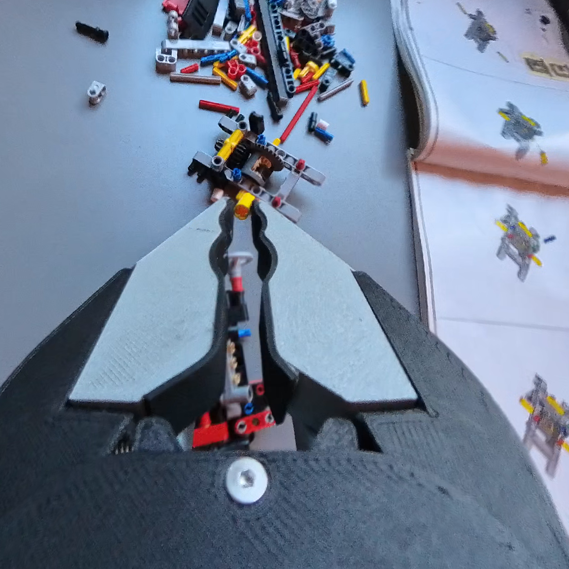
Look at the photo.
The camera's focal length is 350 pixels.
Report the depth value at the point at column 336, row 214. (Unit: cm) Leave out the unit. 27.0
Report the depth value at the point at column 237, row 193. (Unit: cm) Leave out the unit. 23.9
Report the depth value at the point at column 343, row 3. (Unit: cm) Leave out the unit. 31.1
Report the depth value at the point at column 494, row 136. (Unit: cm) Leave out the unit. 29.1
Report the depth value at the point at column 543, row 66. (Unit: cm) Leave out the unit. 36.0
